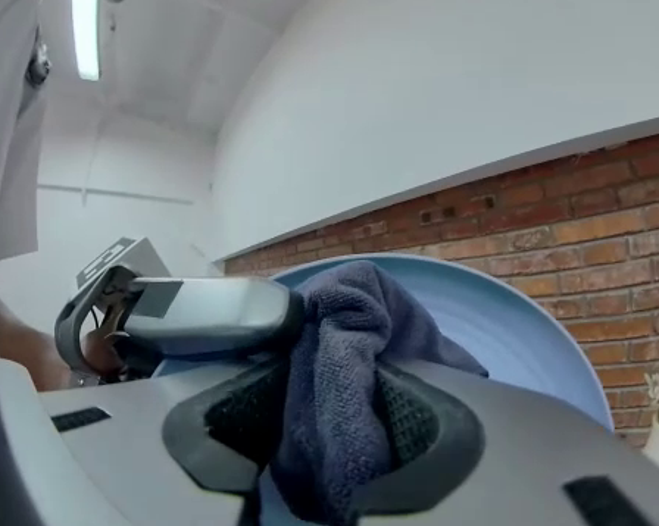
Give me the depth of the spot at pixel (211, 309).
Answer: About 8.5 cm.
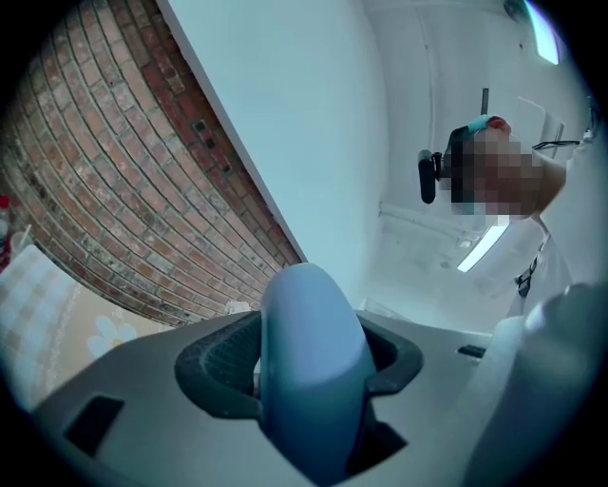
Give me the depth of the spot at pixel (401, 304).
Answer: About 323.9 cm.
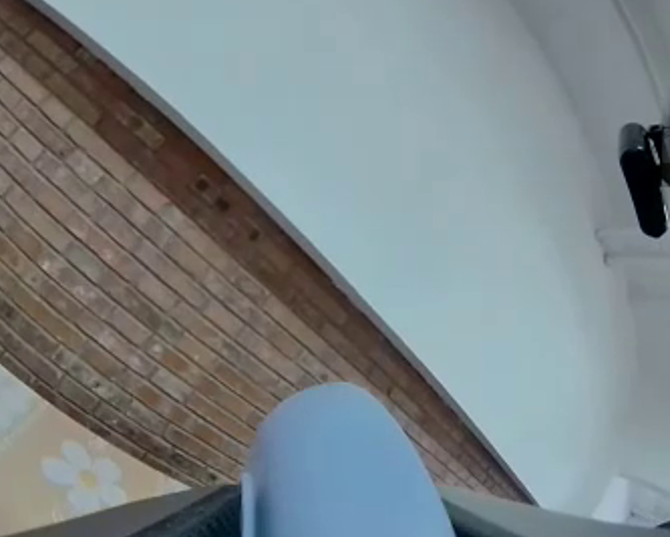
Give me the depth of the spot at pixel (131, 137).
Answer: About 75.9 cm.
